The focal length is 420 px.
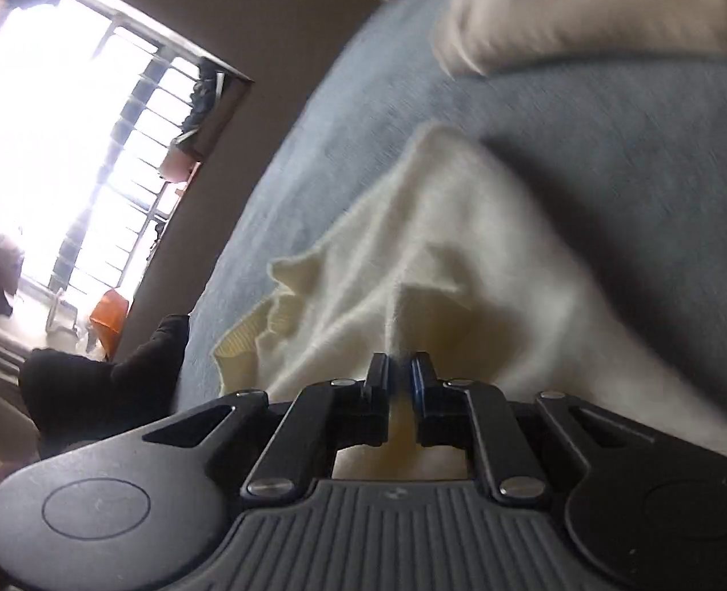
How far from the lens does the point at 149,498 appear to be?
52 mm

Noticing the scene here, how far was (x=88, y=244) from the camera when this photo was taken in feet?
7.125

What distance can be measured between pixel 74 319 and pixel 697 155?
2842mm

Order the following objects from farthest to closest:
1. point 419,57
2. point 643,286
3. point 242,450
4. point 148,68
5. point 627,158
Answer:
point 148,68
point 419,57
point 627,158
point 643,286
point 242,450

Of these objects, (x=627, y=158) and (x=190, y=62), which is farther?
(x=190, y=62)

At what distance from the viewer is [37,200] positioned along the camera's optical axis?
196.0 centimetres

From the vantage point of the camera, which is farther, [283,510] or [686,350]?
[686,350]

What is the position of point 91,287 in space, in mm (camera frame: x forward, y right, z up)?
(2268, -1686, 17)

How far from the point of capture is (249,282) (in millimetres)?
594

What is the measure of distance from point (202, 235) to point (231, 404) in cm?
165.1

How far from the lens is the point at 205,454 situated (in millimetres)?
67

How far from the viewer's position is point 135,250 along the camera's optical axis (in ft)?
7.372

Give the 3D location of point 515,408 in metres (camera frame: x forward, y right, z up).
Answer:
(0.089, 0.033, -0.026)

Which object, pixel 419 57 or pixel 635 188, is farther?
pixel 419 57

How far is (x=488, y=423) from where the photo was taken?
79 mm

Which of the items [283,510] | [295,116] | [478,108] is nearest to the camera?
[283,510]

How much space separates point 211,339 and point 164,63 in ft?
6.390

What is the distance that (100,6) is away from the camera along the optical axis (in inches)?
62.48

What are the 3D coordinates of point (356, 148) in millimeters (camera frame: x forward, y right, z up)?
(452, -9, 161)

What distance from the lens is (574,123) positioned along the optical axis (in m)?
0.187

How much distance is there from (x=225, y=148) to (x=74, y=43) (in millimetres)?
1399

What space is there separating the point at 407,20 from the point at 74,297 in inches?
101.25

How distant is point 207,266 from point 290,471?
5.589 feet
